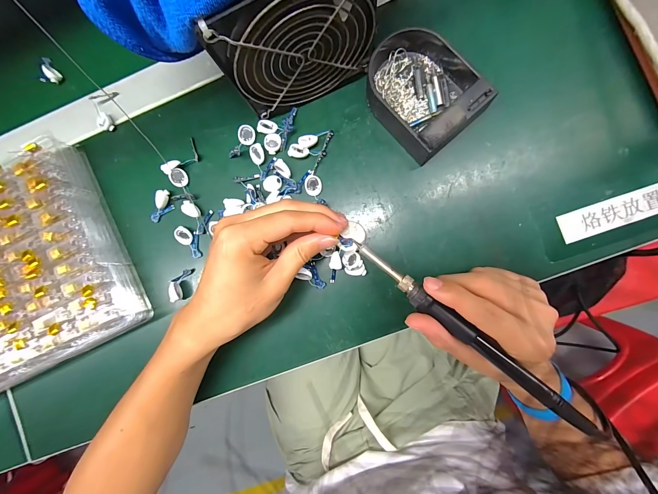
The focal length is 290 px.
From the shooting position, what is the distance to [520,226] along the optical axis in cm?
26.7

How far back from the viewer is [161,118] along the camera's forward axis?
302 millimetres

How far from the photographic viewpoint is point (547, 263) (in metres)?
0.262

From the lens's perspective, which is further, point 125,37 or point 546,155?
point 546,155

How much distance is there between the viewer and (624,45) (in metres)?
0.261

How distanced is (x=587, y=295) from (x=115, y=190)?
2.238ft

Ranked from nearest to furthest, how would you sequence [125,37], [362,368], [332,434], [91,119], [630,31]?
1. [125,37]
2. [630,31]
3. [91,119]
4. [332,434]
5. [362,368]

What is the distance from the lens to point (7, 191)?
10.84 inches

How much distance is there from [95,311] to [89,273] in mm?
36

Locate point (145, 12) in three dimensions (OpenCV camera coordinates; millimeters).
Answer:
(-120, -152, 191)

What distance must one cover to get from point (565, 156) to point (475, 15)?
15.5 centimetres

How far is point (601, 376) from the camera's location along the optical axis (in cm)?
64.7

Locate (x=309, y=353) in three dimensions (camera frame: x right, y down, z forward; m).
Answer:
(-0.018, 0.103, 0.285)

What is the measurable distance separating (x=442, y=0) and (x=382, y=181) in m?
0.178

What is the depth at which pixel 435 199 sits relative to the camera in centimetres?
27.6

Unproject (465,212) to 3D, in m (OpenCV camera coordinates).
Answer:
(0.127, -0.032, 0.275)

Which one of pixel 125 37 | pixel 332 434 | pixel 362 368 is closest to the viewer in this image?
pixel 125 37

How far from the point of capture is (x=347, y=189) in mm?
281

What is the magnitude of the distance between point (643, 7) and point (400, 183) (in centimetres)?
25.6

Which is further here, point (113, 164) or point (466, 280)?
point (113, 164)

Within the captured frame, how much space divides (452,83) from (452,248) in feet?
0.493

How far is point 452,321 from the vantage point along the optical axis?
0.220 meters

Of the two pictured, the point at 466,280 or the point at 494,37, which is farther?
the point at 494,37
